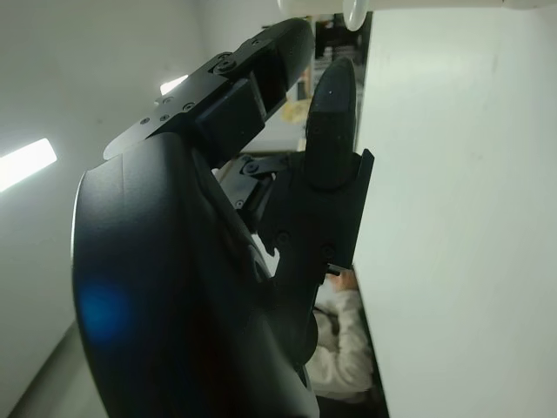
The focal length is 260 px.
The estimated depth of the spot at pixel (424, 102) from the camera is 0.3 m.
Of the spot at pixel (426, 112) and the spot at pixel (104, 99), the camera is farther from the spot at pixel (104, 99).
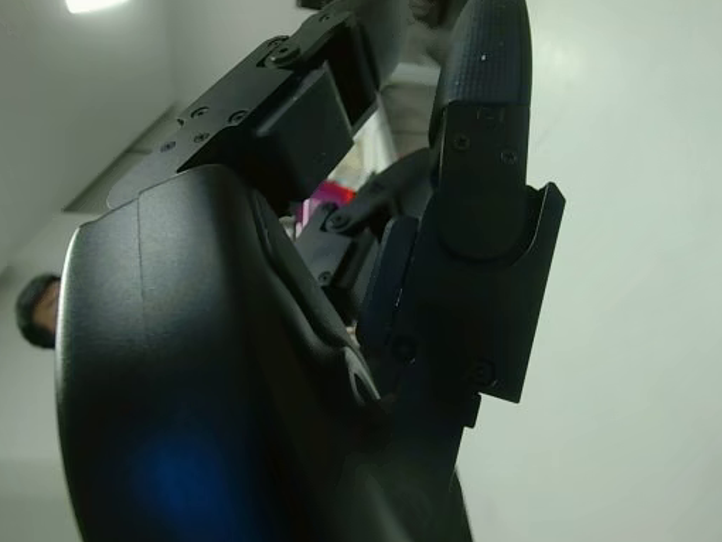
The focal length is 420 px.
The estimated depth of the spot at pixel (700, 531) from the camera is 0.2 m.
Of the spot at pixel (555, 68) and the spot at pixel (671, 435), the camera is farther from the spot at pixel (555, 68).
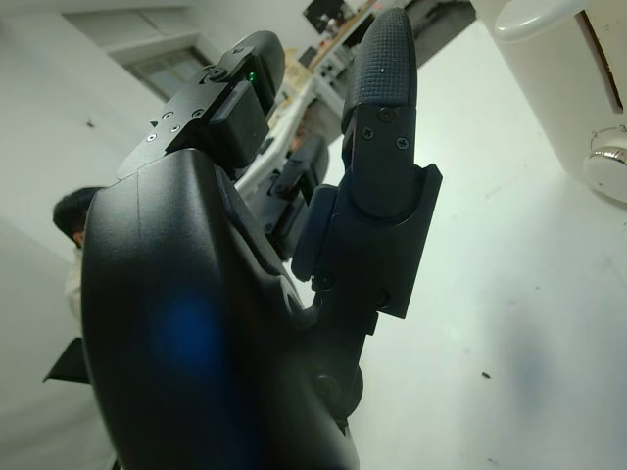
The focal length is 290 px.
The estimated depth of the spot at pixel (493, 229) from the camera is 0.2 m.
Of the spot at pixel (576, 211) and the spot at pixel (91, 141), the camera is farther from the spot at pixel (91, 141).
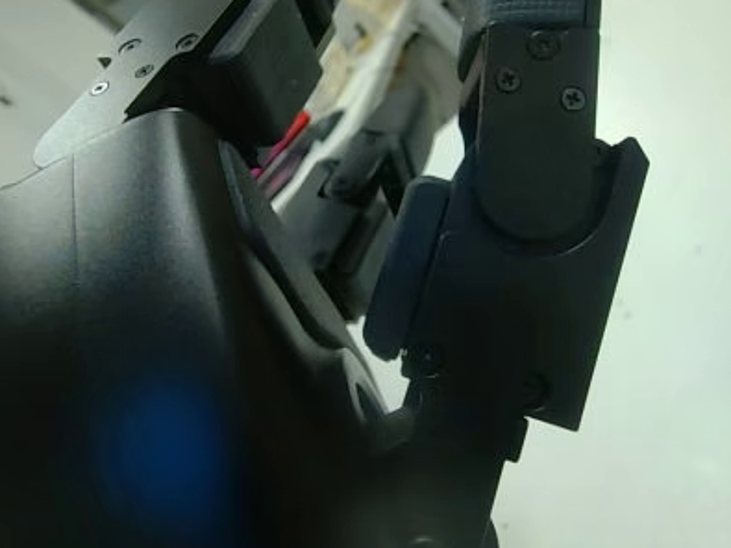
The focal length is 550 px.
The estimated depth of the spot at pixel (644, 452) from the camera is 0.2 m.
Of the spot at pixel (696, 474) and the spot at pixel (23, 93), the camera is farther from the spot at pixel (23, 93).
